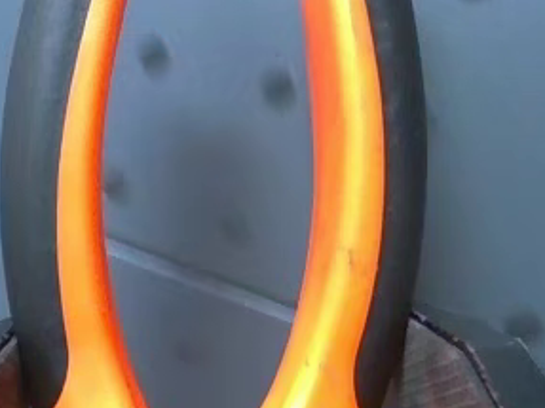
Input: Give me the range from the camera to the pliers at (333,251). Measure in centimetres. Leave out the unit.
Output: 8.8
Input: Am I right that the surface at (496,314) is closer to the camera than the surface at (114,317), or not?
Output: no
Input: whether the surface at (357,18) is farther from the viewer than the surface at (194,357)
Output: no
Input: What is the depth value of the surface at (158,35), in centimetres? Leave out the unit.
Output: 14.2
